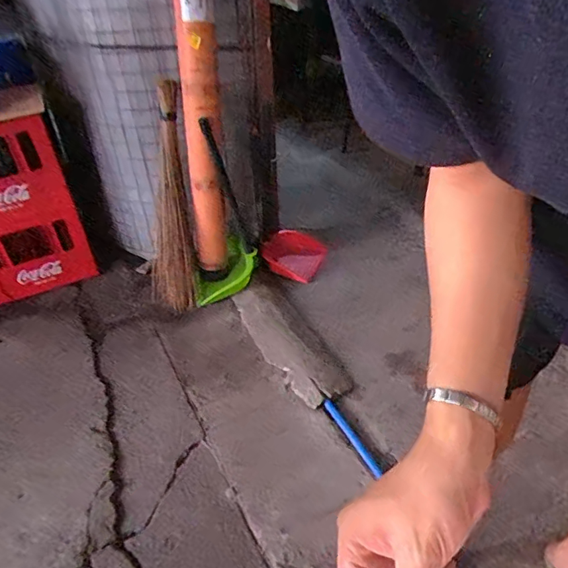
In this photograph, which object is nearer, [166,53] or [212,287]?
[166,53]

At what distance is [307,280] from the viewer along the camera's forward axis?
69.13 inches

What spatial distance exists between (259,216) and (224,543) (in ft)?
3.705

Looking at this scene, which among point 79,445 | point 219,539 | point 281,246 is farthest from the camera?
point 281,246

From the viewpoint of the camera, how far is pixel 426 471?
29.6cm

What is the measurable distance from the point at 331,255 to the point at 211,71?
818 millimetres

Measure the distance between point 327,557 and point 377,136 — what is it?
0.932m

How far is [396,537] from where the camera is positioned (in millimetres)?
283

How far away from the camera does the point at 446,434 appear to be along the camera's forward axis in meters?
0.303

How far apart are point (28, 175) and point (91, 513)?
3.334 feet

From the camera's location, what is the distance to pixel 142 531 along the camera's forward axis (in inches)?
41.29

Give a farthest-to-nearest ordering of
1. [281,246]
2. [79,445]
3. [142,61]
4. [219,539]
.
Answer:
[281,246] → [142,61] → [79,445] → [219,539]

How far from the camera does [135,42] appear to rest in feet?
4.483

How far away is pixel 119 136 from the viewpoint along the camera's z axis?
5.098ft

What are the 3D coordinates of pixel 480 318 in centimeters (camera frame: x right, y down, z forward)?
(14.4, 2.5, 34.2)

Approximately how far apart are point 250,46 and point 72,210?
91.5 cm

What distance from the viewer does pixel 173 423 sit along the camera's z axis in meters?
1.304

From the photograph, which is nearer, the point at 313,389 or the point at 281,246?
the point at 313,389

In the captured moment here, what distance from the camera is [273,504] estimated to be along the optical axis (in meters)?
1.097

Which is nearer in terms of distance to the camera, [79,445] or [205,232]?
[79,445]

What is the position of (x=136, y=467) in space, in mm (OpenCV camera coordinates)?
(-372, 462, 1179)

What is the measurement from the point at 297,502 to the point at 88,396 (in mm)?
766

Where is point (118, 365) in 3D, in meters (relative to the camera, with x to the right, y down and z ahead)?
(-0.515, 0.255, 1.464)
